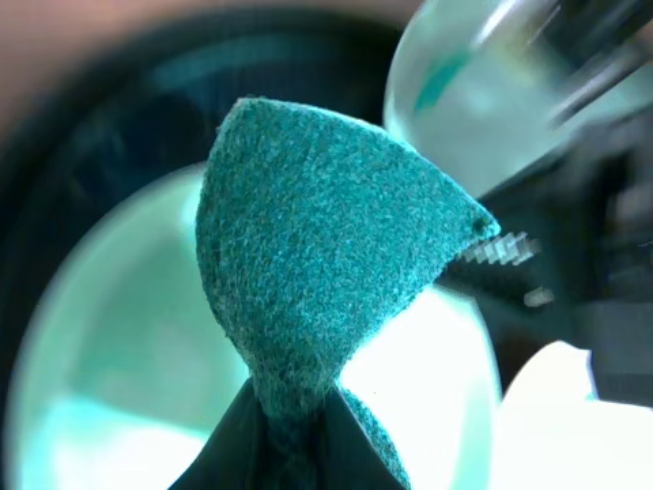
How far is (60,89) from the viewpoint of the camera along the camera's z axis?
17.5cm

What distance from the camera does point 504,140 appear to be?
263 mm

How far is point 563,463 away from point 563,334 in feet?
0.385

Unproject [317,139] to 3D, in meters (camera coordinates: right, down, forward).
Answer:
(-0.002, -0.020, 0.083)

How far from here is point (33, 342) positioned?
0.143 meters

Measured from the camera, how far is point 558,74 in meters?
0.133

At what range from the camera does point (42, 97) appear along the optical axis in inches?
6.72

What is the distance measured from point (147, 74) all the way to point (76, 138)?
4.5 cm

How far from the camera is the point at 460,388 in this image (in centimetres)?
21.7

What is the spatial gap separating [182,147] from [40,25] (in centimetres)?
8.0

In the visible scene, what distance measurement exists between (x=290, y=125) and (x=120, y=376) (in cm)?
11.9

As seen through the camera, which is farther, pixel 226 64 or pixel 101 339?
pixel 226 64

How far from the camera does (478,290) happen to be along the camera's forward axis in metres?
0.193

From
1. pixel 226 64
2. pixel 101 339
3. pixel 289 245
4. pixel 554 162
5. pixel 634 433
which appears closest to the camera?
pixel 289 245

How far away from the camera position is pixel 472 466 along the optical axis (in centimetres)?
20.8

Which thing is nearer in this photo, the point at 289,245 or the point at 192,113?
the point at 289,245

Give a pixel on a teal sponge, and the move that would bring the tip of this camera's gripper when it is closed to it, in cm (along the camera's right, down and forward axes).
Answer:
(313, 259), offset (0.7, -3.1, -1.4)

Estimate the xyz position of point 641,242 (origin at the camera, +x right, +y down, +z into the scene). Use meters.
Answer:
(0.095, -0.001, 0.141)
